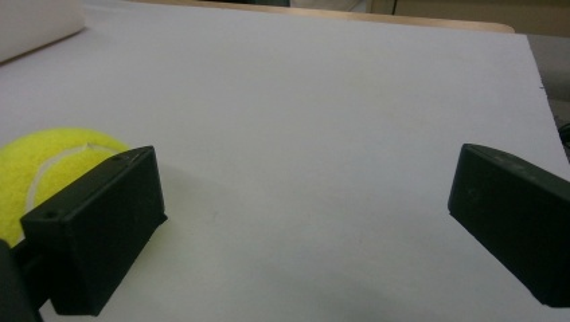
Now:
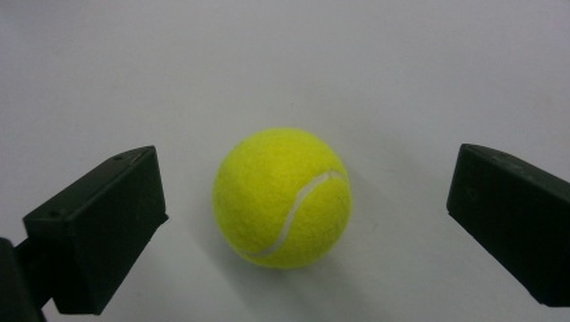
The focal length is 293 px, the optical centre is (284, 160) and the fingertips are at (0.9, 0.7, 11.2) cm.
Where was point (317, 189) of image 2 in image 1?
[67, 159]
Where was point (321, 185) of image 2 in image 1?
[74, 155]
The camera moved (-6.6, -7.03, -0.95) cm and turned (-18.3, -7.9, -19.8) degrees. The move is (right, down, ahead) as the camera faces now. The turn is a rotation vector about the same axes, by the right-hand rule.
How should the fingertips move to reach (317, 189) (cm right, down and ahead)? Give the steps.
In image 1: (67, 159)
Lens distortion: small
With the camera's turn undone = (67, 159) rotated by (18.3, 7.9, 19.8) degrees = (136, -1)
Parallax in y = -1 − 189 = -190 px
Pixels from centre = -1 − 160 = -161 px
Depth = (focal length × move down − pixels from centre × move ahead) / parallax = (293 × (-7.03) − (-161) × (-0.95)) / (-190) = (-2059.79 − 152.95) / (-190) = -2212.74 / (-190) = 11.6 cm
Right of the camera = (x − centre x) × depth / focal length = (317 − 284) × 11.6 / 293 = 1.3 cm
Down from the camera = (y − centre y) × depth / focal length = (189 − 160) × 11.6 / 293 = 1.1 cm
Offset = (right, down, depth) − fingertips = (1.3, 1.1, 11.6) − (0.9, 0.7, 11.2) = (0.4, 0.4, 0.4) cm
Between the fingers? yes
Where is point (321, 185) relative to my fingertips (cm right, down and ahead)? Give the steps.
In image 1: (74, 155)
Lens distortion: small
With the camera's turn undone = (74, 155) rotated by (18.3, 7.9, 19.8) degrees = (143, -3)
Parallax in y = -3 − 185 = -188 px
Pixels from centre = -3 − 160 = -163 px
Depth = (focal length × move down − pixels from centre × move ahead) / parallax = (293 × (-7.03) − (-163) × (-0.95)) / (-188) = (-2059.79 − 154.85) / (-188) = -2214.64 / (-188) = 11.8 cm
Right of the camera = (x − centre x) × depth / focal length = (321 − 284) × 11.8 / 293 = 1.5 cm
Down from the camera = (y − centre y) × depth / focal length = (185 − 160) × 11.8 / 293 = 1.0 cm
Offset = (right, down, depth) − fingertips = (1.5, 1.0, 11.8) − (0.9, 0.7, 11.2) = (0.6, 0.3, 0.6) cm
Between the fingers? yes
